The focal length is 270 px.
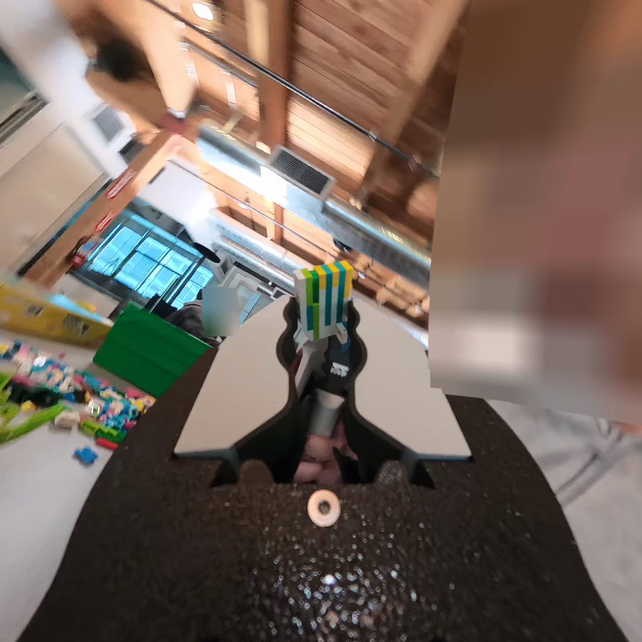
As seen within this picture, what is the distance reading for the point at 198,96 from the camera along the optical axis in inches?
135.55

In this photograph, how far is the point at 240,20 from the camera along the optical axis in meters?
2.451

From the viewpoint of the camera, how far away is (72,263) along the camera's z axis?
2994 millimetres

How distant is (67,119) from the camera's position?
11.322ft

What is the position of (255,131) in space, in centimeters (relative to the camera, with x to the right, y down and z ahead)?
(-83.4, -242.5, 345.4)

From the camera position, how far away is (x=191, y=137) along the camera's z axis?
3423 mm

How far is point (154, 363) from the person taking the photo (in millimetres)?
512

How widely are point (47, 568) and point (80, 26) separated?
5133 millimetres

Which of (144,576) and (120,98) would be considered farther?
(120,98)

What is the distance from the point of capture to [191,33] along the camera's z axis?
277.8cm

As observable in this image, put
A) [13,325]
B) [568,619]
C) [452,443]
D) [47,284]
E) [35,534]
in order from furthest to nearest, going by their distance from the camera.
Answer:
[47,284] > [13,325] > [35,534] > [452,443] > [568,619]

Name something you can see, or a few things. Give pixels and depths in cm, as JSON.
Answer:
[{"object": "green bin", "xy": [145, 350], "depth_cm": 51.6}, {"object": "yellow box", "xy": [45, 316], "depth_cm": 48.6}]

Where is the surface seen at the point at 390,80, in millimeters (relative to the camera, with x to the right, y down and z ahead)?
(582, -2031, 2270)

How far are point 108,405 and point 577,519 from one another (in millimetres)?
421

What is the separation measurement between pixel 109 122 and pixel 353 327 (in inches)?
223.46

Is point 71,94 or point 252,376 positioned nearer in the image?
point 252,376

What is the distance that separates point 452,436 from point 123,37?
5.231 m

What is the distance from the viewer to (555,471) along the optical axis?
18.1 cm
